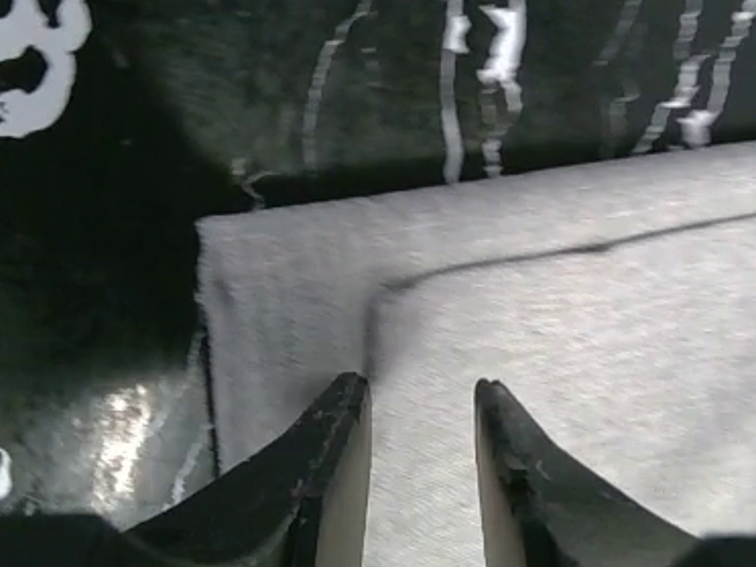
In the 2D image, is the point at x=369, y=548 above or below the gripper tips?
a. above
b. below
b. below
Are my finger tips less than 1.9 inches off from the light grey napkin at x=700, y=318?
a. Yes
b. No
b. No
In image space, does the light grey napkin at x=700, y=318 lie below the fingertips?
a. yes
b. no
b. no
